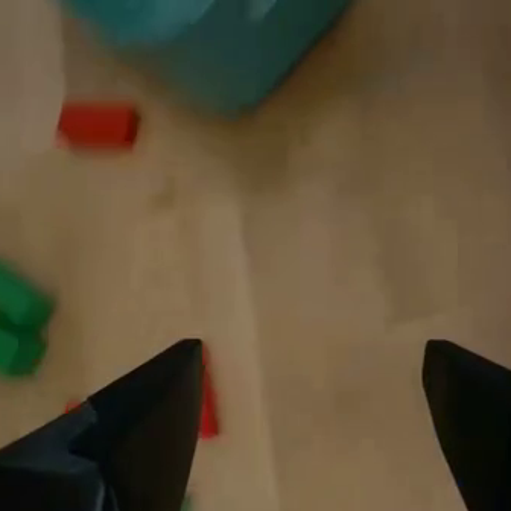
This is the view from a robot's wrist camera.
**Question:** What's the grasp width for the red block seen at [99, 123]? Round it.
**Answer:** 0.03 meters

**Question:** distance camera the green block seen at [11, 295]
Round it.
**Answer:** 0.35 meters

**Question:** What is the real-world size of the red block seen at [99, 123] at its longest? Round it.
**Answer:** 0.06 meters

